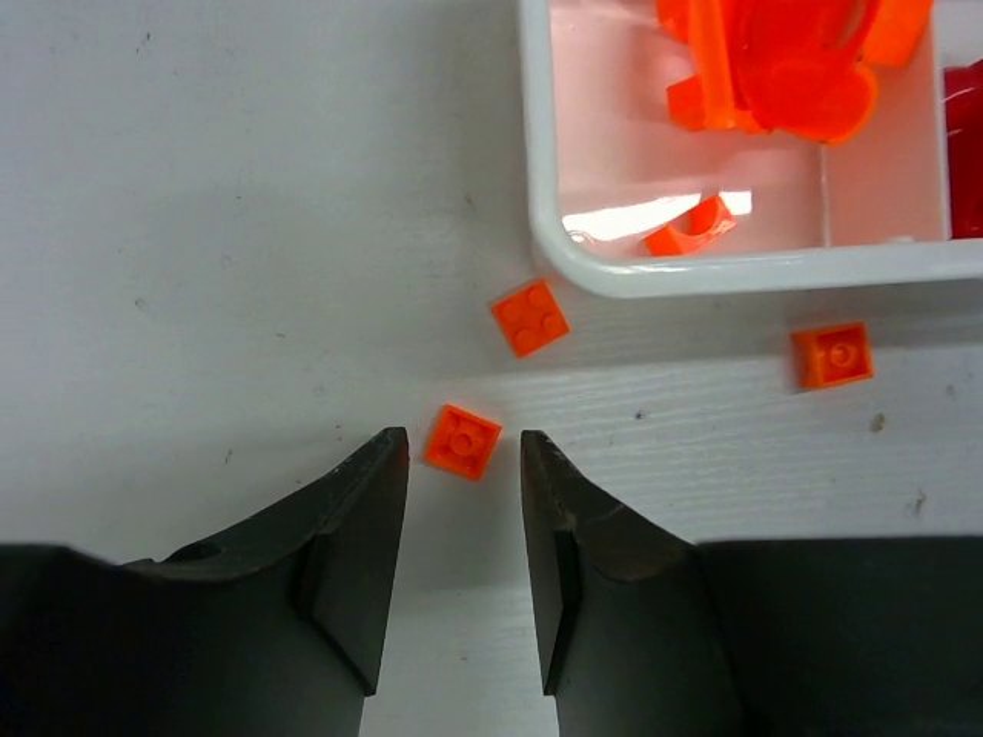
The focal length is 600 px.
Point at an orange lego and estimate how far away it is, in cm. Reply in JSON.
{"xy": [463, 441], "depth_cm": 16.0}
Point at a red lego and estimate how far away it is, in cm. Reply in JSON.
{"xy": [834, 353], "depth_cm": 16.3}
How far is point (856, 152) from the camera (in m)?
0.146
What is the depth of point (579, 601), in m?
0.068
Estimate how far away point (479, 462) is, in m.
0.160
